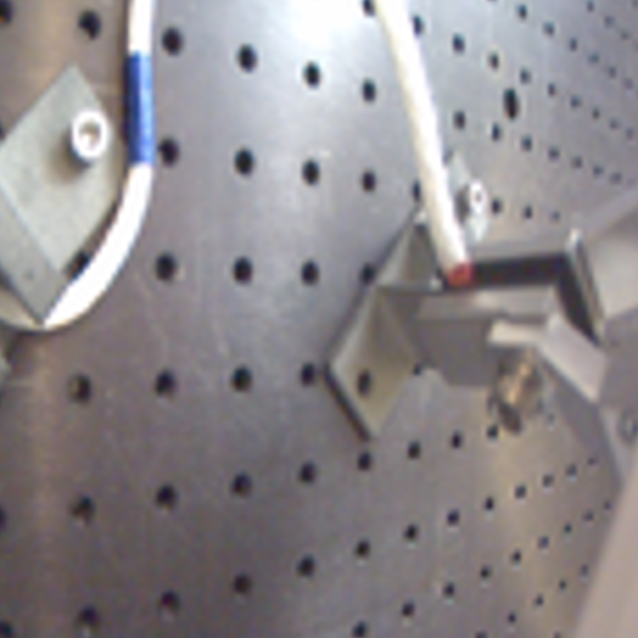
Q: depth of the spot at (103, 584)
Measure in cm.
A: 14.7
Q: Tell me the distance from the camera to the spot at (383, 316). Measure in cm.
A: 20.0
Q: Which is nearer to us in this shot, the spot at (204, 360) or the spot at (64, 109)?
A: spot at (64, 109)
